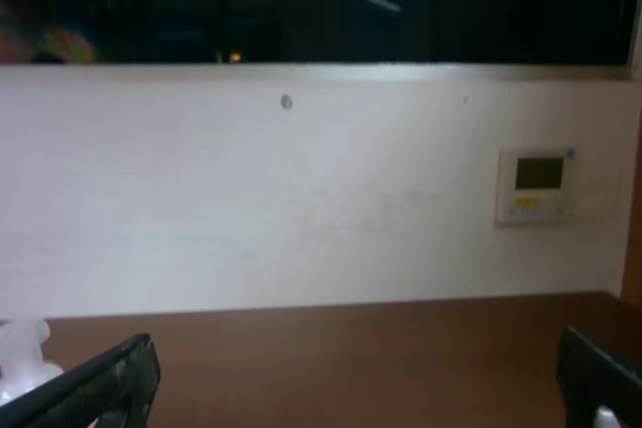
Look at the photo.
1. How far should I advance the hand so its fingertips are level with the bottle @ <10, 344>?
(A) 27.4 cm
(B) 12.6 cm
B
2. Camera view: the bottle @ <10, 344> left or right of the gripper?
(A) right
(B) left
B
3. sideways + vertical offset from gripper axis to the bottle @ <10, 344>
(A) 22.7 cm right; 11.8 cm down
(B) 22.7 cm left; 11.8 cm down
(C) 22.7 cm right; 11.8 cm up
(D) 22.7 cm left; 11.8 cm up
B
